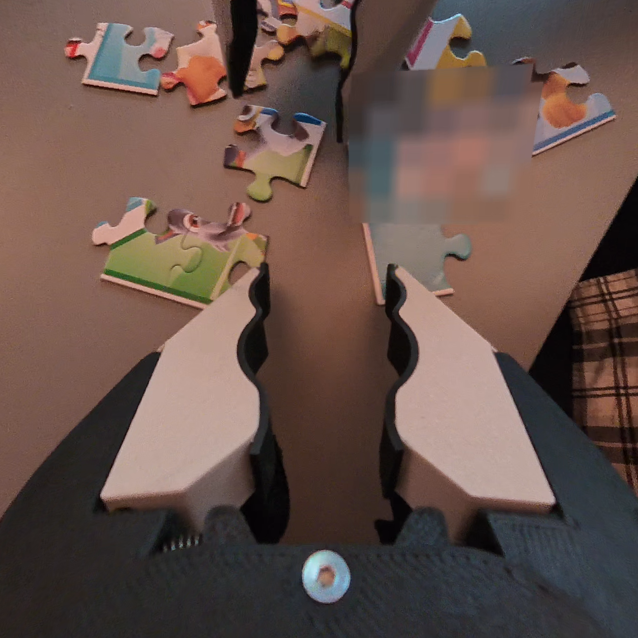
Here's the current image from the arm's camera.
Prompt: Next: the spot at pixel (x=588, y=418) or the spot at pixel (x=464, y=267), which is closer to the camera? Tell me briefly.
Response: The spot at pixel (x=464, y=267), by the look of it.

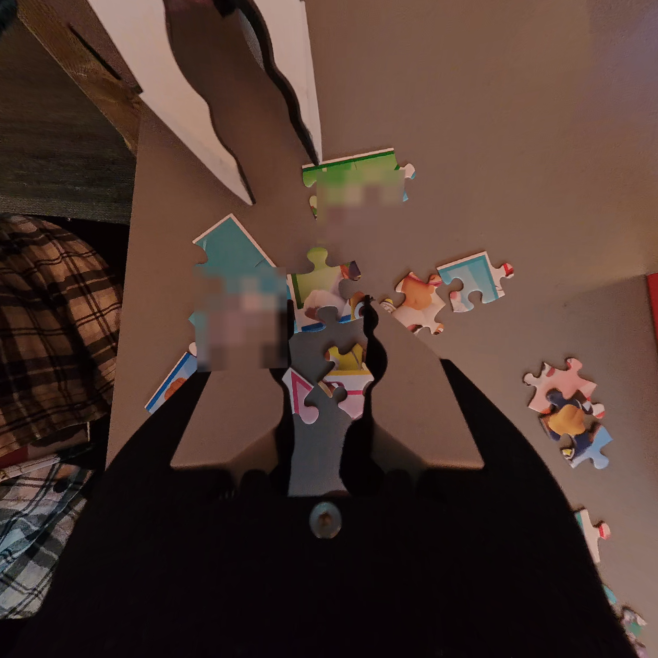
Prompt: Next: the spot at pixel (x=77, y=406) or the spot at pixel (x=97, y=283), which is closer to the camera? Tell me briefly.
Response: The spot at pixel (x=77, y=406), by the look of it.

